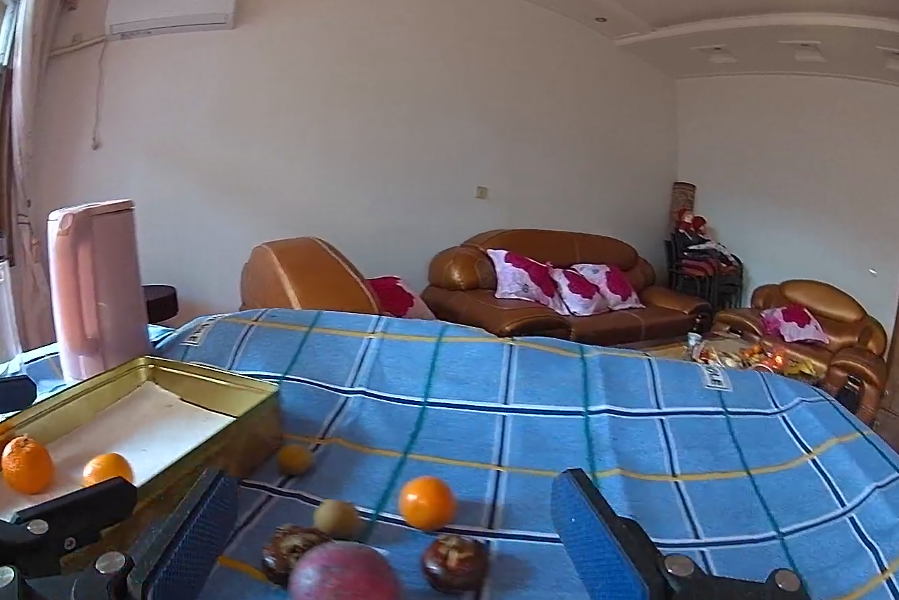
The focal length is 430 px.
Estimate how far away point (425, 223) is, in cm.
276.9
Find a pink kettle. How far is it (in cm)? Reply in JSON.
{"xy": [92, 242], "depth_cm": 39.9}
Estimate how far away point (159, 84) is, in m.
1.89
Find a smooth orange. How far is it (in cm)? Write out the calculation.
Pixel: (428, 506)
Endpoints: (404, 518), (449, 488)
Span in the image = sqrt((449 - 404)**2 + (518 - 488)**2) = 54 px
Physical span ~ 3.4 cm
Depth = focal length * physical span / span in the image = 430 * 3.4 / 54 = 27.1 cm
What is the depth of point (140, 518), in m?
0.21
